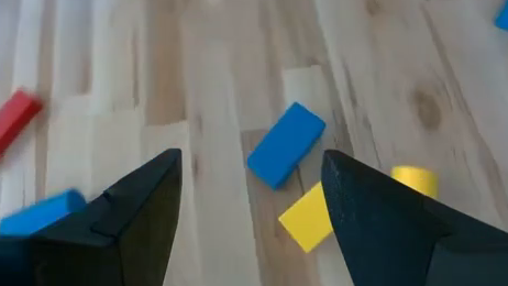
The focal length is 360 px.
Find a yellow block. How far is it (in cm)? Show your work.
Position in the image: (305, 219)
Opposite edges: (298, 200), (328, 235)
Size in pixels = √((328 − 298)² + (235 − 200)²) = 46 px
True size ≈ 3.0 cm
Distance = focal length × true size ÷ size in pixels = 360 × 3.0 ÷ 46 = 23.5 cm
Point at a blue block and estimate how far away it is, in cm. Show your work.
Position in the image: (285, 145)
Opposite edges: (259, 178), (311, 112)
Size in pixels = √((311 − 259)² + (178 − 112)²) = 84 px
True size ≈ 6.2 cm
Distance = focal length × true size ÷ size in pixels = 360 × 6.2 ÷ 84 = 26.6 cm
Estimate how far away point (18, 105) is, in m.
0.329
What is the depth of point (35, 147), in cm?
32.4
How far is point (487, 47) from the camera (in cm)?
29.0
